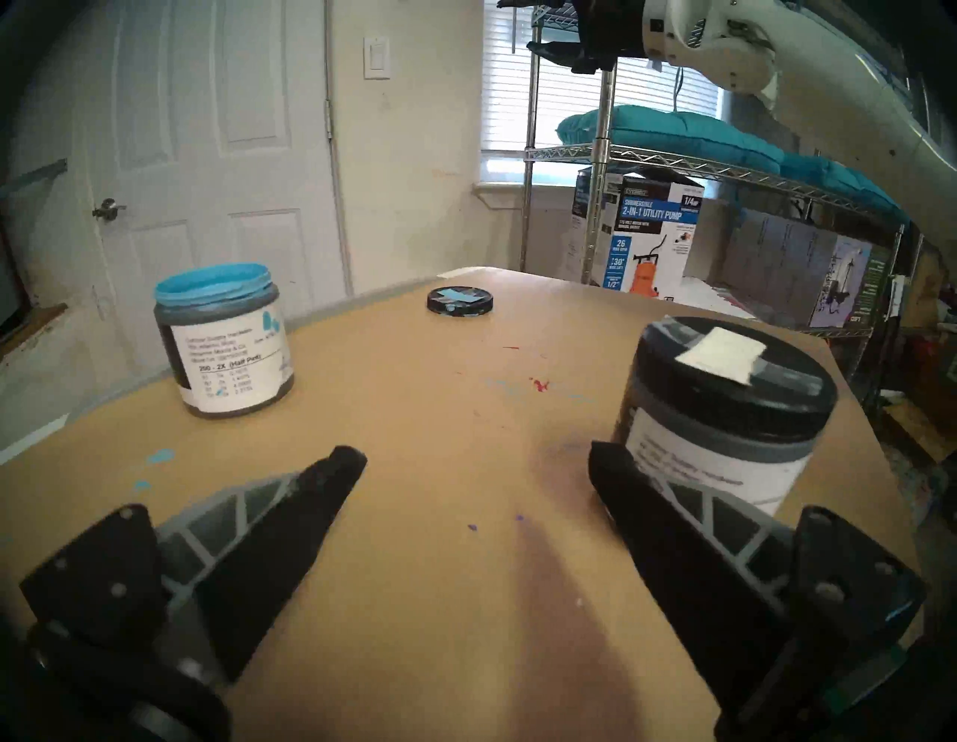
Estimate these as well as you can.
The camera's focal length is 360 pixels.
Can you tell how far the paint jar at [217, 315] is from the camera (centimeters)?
I'd say 17.5 centimeters.
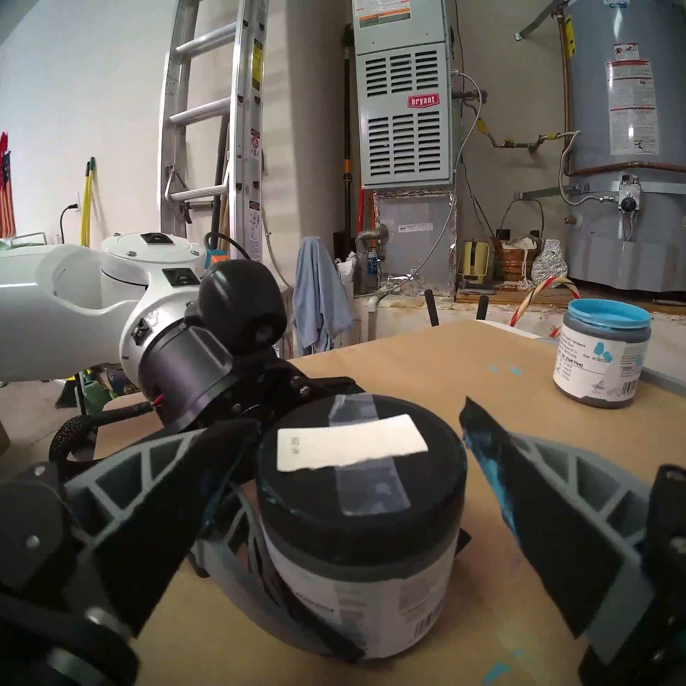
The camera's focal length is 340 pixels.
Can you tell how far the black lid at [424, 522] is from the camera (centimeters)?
I'd say 7.9 centimeters.
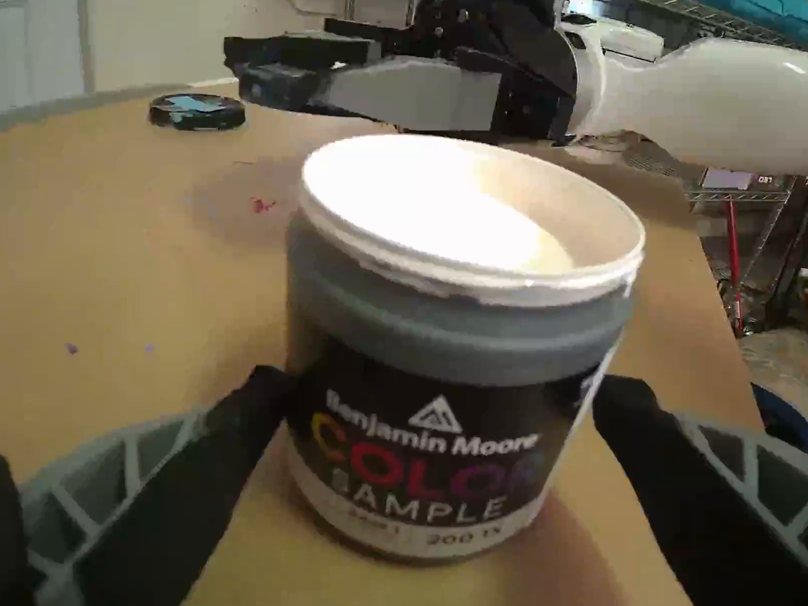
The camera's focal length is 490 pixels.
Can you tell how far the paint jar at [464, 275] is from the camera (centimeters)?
I'd say 7.4 centimeters.
